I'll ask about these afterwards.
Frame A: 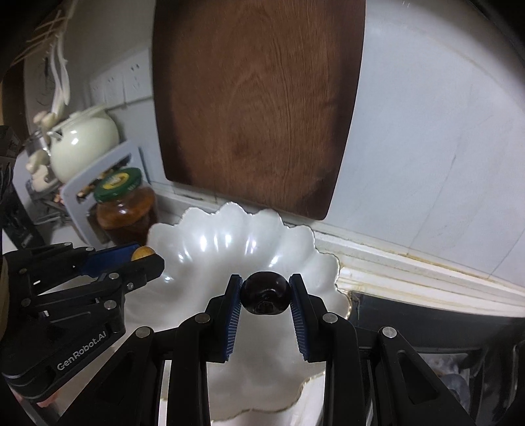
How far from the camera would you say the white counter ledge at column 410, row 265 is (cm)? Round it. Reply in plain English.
Approximately 27 centimetres.
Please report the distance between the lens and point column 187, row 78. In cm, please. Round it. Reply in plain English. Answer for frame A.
Roughly 19 centimetres from the viewpoint.
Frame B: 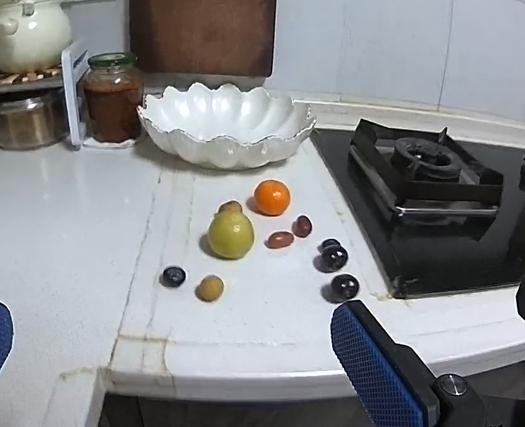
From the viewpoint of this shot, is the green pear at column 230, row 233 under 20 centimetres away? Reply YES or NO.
NO.
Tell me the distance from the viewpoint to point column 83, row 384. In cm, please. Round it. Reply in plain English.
It's about 25 centimetres away.
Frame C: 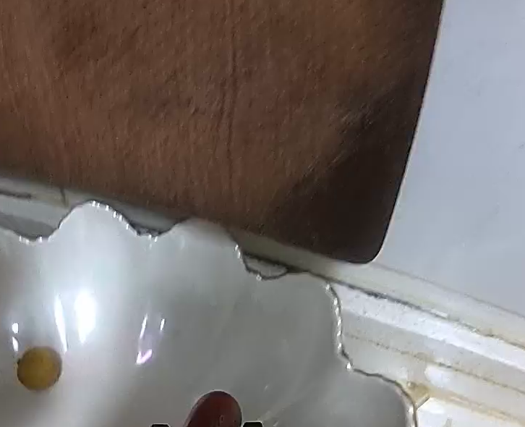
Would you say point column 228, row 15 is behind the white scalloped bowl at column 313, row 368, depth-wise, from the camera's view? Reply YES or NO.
NO.
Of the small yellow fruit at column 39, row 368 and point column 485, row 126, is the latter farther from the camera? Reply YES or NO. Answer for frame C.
NO.
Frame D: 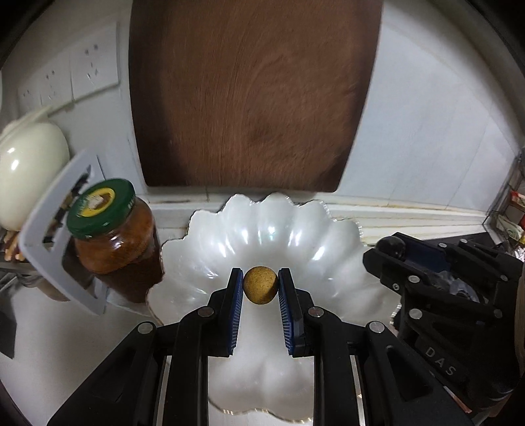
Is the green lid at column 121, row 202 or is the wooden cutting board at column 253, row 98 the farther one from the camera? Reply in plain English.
Probably the wooden cutting board.
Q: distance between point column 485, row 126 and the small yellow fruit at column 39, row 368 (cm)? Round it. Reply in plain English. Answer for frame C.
23 centimetres or so.
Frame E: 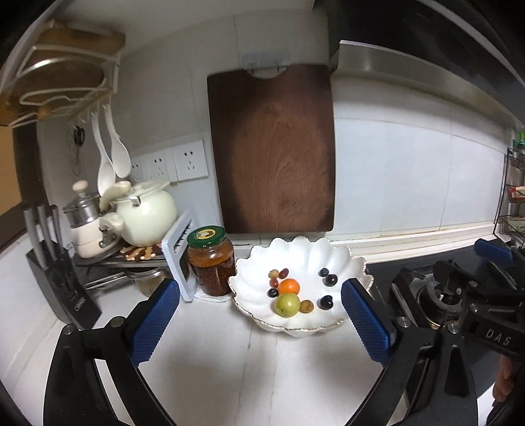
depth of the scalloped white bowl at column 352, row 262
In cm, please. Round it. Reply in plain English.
42 centimetres from the camera.
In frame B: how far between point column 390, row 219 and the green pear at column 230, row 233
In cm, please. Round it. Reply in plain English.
~23 centimetres
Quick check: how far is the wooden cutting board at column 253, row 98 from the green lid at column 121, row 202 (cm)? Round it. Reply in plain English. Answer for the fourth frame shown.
Roughly 17 centimetres in a straight line.
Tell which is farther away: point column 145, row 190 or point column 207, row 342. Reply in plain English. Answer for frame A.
Point column 145, row 190, I'd say.
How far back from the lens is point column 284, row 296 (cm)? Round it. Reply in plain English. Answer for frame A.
11 centimetres.
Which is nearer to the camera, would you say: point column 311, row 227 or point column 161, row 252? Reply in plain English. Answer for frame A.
That would be point column 161, row 252.
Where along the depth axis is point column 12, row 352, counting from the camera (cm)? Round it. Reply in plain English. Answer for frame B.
26 centimetres or so.
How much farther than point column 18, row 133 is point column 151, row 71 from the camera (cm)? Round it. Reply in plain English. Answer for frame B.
Roughly 13 centimetres.
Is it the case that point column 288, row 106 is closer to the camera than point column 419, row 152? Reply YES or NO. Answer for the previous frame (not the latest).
YES.
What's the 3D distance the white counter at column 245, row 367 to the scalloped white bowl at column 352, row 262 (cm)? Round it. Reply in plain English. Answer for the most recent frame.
It comes to 31 centimetres.
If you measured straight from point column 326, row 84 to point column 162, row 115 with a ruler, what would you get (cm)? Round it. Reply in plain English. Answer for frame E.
The distance is about 40 centimetres.
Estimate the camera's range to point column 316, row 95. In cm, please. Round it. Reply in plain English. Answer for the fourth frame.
Around 18 centimetres.
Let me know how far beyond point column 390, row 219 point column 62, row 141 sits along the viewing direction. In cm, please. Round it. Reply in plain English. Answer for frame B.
About 12 centimetres.
